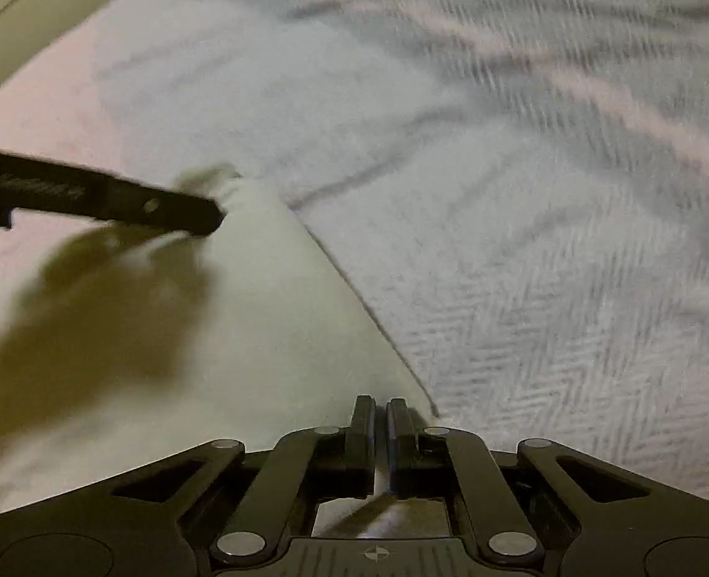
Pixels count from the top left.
<question>the depth at the bed at (595, 242)?
(A) 0.87 m (B) 1.89 m (C) 0.40 m (D) 0.19 m</question>
<answer>D</answer>
<question>quick q: the white garment at (229, 342) farther from cam than the surface at (158, 60)?
(A) No (B) Yes</question>
<answer>A</answer>
<question>What's the z-distance of the surface at (610, 116) from the camera?
(A) 0.15 m (B) 0.22 m (C) 0.10 m (D) 0.07 m</question>
<answer>B</answer>
<question>Please report the distance between the lens and the surface at (475, 249).
(A) 0.03 m (B) 0.20 m (C) 0.11 m (D) 0.06 m</question>
<answer>B</answer>
<question>how far behind the surface at (468, 290), depth-wise, is the surface at (425, 123)?
(A) 0.02 m (B) 0.04 m (C) 0.01 m (D) 0.07 m</question>
<answer>D</answer>
<question>Estimate depth: the surface at (574, 337).
(A) 0.12 m (B) 0.25 m (C) 0.17 m</question>
<answer>C</answer>
<question>Can you tell how far the surface at (323, 139) is from the camera?
(A) 0.48 m (B) 0.28 m</question>
<answer>B</answer>
